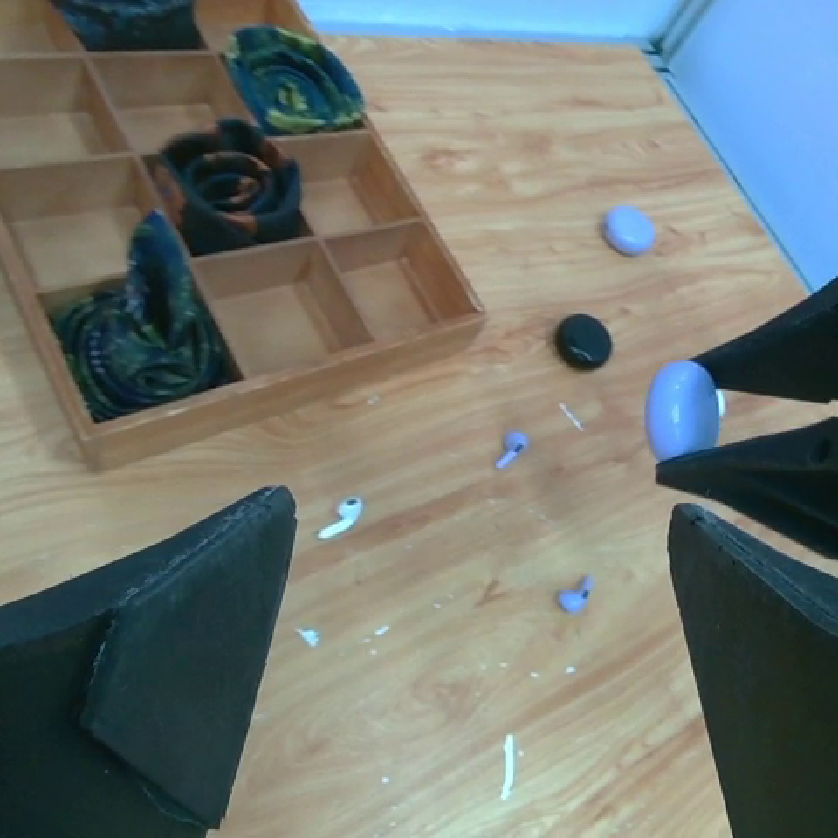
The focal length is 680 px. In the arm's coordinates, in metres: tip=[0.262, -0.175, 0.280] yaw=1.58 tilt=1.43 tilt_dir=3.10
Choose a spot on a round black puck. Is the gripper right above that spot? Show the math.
Round black puck: pixel (583, 337)
Where the gripper would land: (287, 694)
Gap right in the picture ≈ 0.181 m
Gap up in the picture ≈ 0.279 m
Picture right, in the arm's axes = (cos(yaw), sin(yaw)) = (cos(1.58), sin(1.58)) = (-0.009, 1.000)
Picture up, in the arm's axes = (-sin(yaw), cos(yaw)) = (-1.000, -0.009)
Move = gap right × picture right + gap up × picture up = 0.181 × (-0.009, 1.000) + 0.279 × (-1.000, -0.009) = (-0.281, 0.178) m
Goal = tip + move = (0.262, -0.175) + (-0.281, 0.178) = (-0.019, 0.003) m
Distance to move = √((-0.281)² + 0.178²) = 0.333 m
Lined up (within 0.02 m)? 0.333 ≥ 0.02, so no
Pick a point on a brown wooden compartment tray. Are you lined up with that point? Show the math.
Brown wooden compartment tray: pixel (285, 391)
Where the gripper would land: (287, 694)
Gap right in the picture ≈ -0.035 m
Gap up in the picture ≈ 0.161 m
Picture right, in the arm's axes = (cos(yaw), sin(yaw)) = (cos(1.58), sin(1.58)) = (-0.009, 1.000)
Picture up, in the arm's axes = (-sin(yaw), cos(yaw)) = (-1.000, -0.009)
Move = gap right × picture right + gap up × picture up = -0.035 × (-0.009, 1.000) + 0.161 × (-1.000, -0.009) = (-0.161, -0.036) m
Goal = tip + move = (0.262, -0.175) + (-0.161, -0.036) = (0.101, -0.211) m
Distance to move = √((-0.161)² + (-0.036)²) = 0.165 m
Lined up (within 0.02 m)? 0.165 ≥ 0.02, so no
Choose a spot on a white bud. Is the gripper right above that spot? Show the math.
White bud: pixel (348, 517)
Where the gripper would land: (287, 694)
Gap right in the picture ≈ 0.018 m
Gap up in the picture ≈ 0.102 m
Picture right, in the arm's axes = (cos(yaw), sin(yaw)) = (cos(1.58), sin(1.58)) = (-0.009, 1.000)
Picture up, in the arm's axes = (-sin(yaw), cos(yaw)) = (-1.000, -0.009)
Move = gap right × picture right + gap up × picture up = 0.018 × (-0.009, 1.000) + 0.102 × (-1.000, -0.009) = (-0.102, 0.017) m
Goal = tip + move = (0.262, -0.175) + (-0.102, 0.017) = (0.160, -0.158) m
Distance to move = √((-0.102)² + 0.017²) = 0.103 m
Lined up (within 0.02 m)? 0.103 ≥ 0.02, so no
